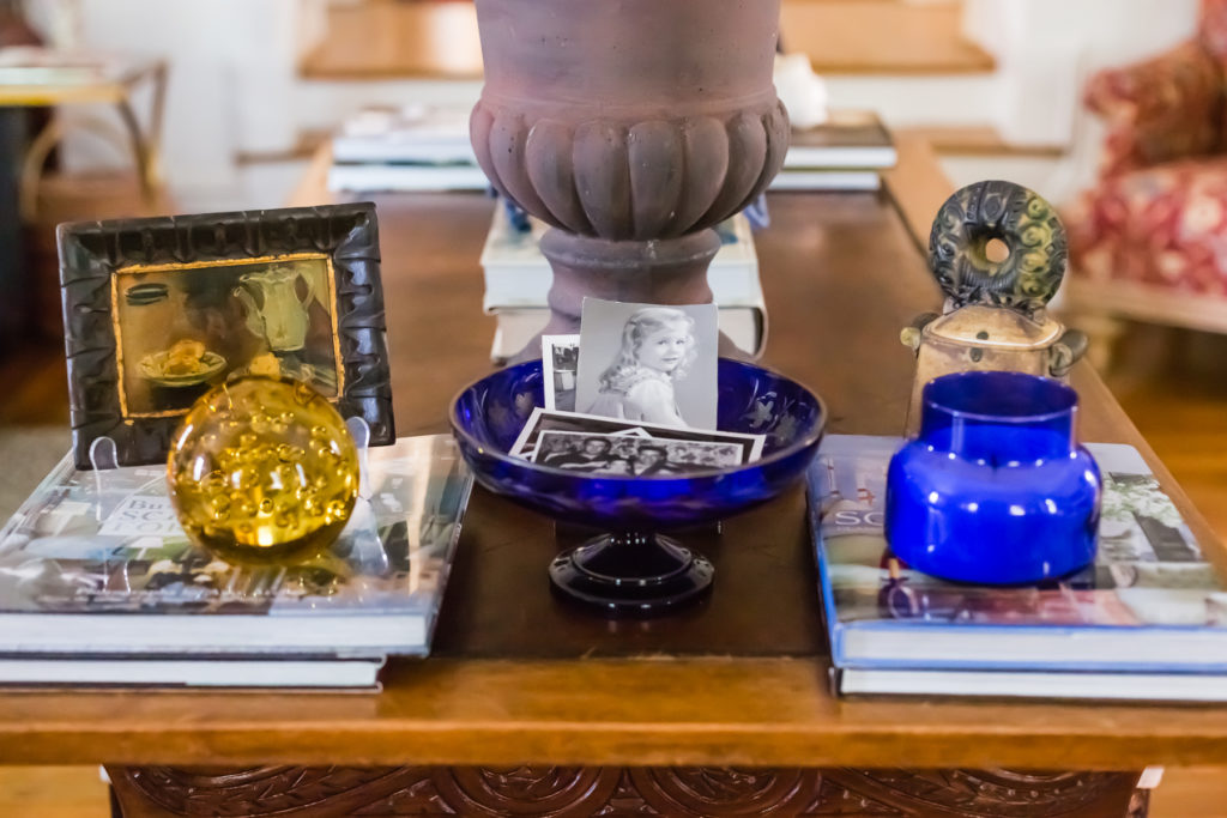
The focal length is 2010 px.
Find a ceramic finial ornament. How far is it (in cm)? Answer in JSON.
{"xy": [992, 290], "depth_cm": 149.6}
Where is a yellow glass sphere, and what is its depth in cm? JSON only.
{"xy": [263, 472], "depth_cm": 126.1}
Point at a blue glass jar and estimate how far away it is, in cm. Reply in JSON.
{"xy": [993, 482], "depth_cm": 124.4}
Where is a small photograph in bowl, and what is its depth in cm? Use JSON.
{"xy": [635, 431], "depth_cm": 137.3}
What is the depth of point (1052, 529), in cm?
124.4
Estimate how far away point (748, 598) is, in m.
1.338
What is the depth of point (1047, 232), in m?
1.475
